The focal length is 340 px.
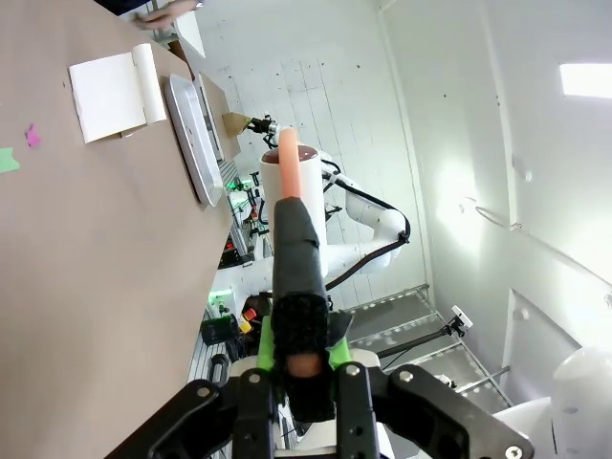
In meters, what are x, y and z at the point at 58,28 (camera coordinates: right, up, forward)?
(-0.308, 0.265, 0.274)

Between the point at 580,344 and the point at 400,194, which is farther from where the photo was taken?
the point at 400,194

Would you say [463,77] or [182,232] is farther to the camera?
[463,77]

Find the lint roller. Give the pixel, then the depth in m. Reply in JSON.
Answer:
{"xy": [292, 220], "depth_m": 0.151}

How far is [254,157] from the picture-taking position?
4.014 m

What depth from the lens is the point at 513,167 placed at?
2.281 meters

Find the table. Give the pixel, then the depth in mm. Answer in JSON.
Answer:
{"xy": [77, 288], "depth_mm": 275}

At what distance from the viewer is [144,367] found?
1.169 ft

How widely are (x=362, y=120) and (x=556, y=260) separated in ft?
9.334

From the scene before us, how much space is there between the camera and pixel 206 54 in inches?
141.03

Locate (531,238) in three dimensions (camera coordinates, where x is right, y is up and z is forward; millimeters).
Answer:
(1647, 63, 2248)

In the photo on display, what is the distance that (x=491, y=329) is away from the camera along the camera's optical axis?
3130 mm

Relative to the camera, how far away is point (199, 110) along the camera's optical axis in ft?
3.348

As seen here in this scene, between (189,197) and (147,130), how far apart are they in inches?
8.53

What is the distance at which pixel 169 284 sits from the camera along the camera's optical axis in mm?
510

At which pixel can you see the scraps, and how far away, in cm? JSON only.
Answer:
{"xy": [33, 134], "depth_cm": 23.8}

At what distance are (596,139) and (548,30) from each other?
0.717 m

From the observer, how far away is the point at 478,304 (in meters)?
3.376

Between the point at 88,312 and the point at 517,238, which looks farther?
the point at 517,238

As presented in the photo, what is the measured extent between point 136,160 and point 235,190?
80.26 inches
